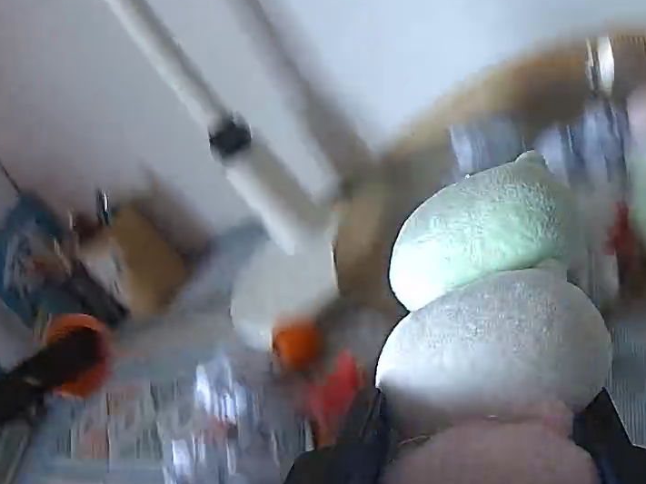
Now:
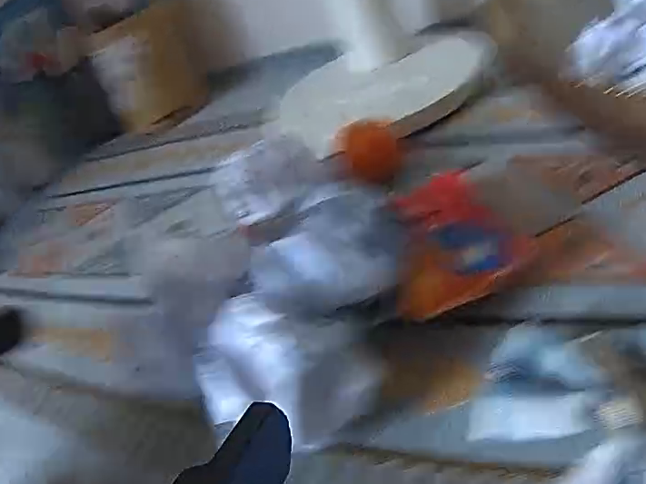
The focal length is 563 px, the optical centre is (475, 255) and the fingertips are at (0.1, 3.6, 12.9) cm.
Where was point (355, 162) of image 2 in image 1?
[284, 356]
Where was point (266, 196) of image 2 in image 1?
[223, 400]
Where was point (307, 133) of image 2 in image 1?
[253, 325]
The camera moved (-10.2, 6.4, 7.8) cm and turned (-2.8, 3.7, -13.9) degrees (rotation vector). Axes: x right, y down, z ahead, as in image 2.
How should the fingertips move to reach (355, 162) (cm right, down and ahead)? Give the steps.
In image 1: (284, 356)
Lens distortion: too large to triangulate
Estimated depth ≈ 28.2 cm
Right of the camera ≈ -6.2 cm
Down from the camera ≈ -4.7 cm
Offset = (right, down, depth) - fingertips = (-6.2, -4.7, 28.2) - (0.1, 3.6, 12.9) = (-6.3, -8.3, 15.3) cm
Would closing now pinch that exact spot? no
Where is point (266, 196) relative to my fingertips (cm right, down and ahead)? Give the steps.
In image 1: (223, 400)
Lens distortion: too large to triangulate
Estimated depth ≈ 25.1 cm
Right of the camera ≈ -9.8 cm
Down from the camera ≈ -2.8 cm
Offset = (right, down, depth) - fingertips = (-9.8, -2.8, 25.1) - (0.1, 3.6, 12.9) = (-9.9, -6.4, 12.2) cm
Would closing now pinch that exact spot? no
